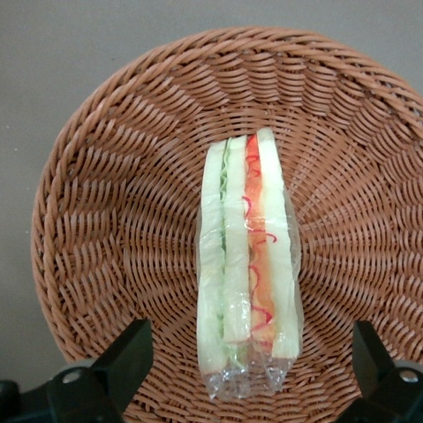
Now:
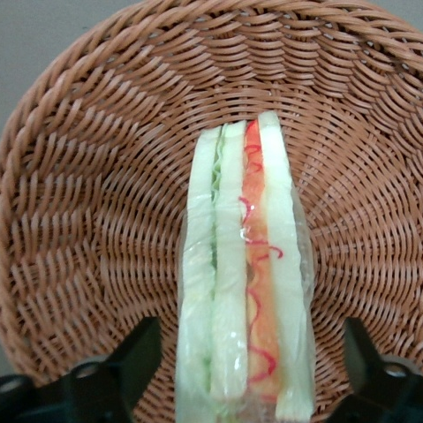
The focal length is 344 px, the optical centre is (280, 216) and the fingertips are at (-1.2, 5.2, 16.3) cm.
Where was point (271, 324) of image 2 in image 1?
[267, 289]
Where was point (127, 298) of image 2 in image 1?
[146, 284]
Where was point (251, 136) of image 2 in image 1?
[251, 148]
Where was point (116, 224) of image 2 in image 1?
[137, 222]
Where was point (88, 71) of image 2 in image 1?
[122, 98]
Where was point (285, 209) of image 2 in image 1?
[278, 205]
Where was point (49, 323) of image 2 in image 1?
[83, 304]
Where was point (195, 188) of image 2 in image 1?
[207, 190]
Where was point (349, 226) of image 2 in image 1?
[332, 222]
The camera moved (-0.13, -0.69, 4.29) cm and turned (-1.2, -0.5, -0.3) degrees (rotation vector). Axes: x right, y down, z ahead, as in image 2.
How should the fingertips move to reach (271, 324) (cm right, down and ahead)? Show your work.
In image 1: (267, 289)
Lens distortion: small
Corrected for the turn = (267, 289) rotated by (1.2, 0.5, 0.3) degrees = (270, 281)
Disparity in y = 281 − 324 = -43 px
Pixels from centre = 281 − 216 = 65 px
Depth = (focal length × move down − pixels from centre × move ahead) ÷ disparity = (344 × (-0.69) − 65 × 4.29) ÷ (-43) = (-237.36 − 278.85) ÷ (-43) = -516.21 ÷ (-43) = 12.0 cm
Right of the camera = (x − centre x) × depth ÷ focal length = (271 − 280) × 12.0 ÷ 344 = -0.3 cm
Down from the camera = (y − centre y) × depth ÷ focal length = (324 − 216) × 12.0 ÷ 344 = 3.8 cm
Offset = (right, down, depth) − fingertips = (-0.3, 3.8, 12.0) − (-1.2, 5.2, 16.3) = (0.9, -1.4, -4.3) cm
Between the fingers? no
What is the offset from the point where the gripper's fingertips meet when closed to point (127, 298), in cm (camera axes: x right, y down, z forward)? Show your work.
In image 1: (146, 284)
Lens distortion: small
Corrected for the turn = (146, 284) rotated by (1.2, 0.5, 0.3) degrees = (150, 276)
Disparity in x = 150 − 127 = 23 px
Pixels from centre = 150 − 280 = -130 px
Depth = (focal length × move right − pixels from centre × move ahead) ÷ disparity = (344 × (-0.13) − (-130) × 4.29) ÷ 23 = (-44.72 − (-557.7)) ÷ 23 = 512.98 ÷ 23 = 22.3 cm
Right of the camera = (x − centre x) × depth ÷ focal length = (127 − 280) × 22.3 ÷ 344 = -9.9 cm
Down from the camera = (y − centre y) × depth ÷ focal length = (298 − 216) × 22.3 ÷ 344 = 5.3 cm
Offset = (right, down, depth) − fingertips = (-9.9, 5.3, 22.3) − (-1.2, 5.2, 16.3) = (-8.7, 0.1, 6.0) cm
Between the fingers? no
